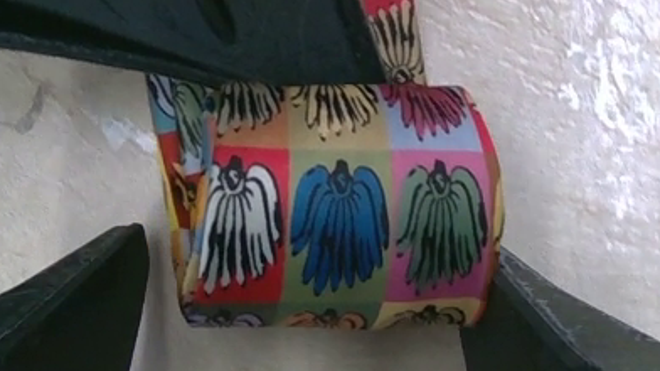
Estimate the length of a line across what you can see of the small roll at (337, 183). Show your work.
Physical size ≈ 3.9 cm
Endpoints: (337, 86), (337, 327)
Apparent size = 327 - 86 = 241 px
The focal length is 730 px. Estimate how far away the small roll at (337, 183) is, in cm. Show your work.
Depth = focal length × physical size / apparent size = 730 × 3.9 / 241 = 11.8 cm
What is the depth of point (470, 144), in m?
0.115
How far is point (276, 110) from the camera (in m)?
0.115
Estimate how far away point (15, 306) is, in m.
0.099
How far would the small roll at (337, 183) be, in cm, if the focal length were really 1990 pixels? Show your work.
Depth = focal length × physical size / apparent size = 1990 × 3.9 / 241 = 32.2 cm
